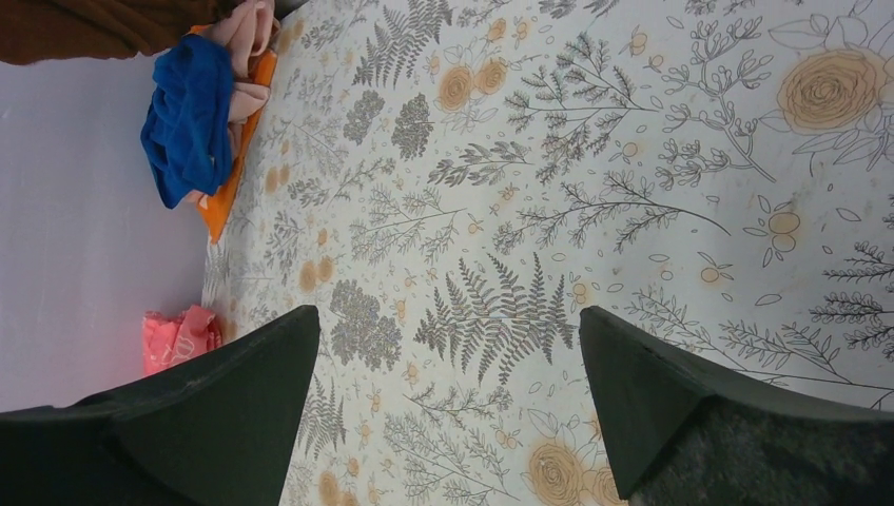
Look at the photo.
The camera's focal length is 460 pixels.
How far back from the lens is the white flowery table cover located at 529,160? Reply in plain English.

336 mm or so.

What's the sideways correction so the jaws line up with the white flowery table cover located at 529,160? Reply in plain English.

58 mm right to line up with the white flowery table cover located at 529,160.

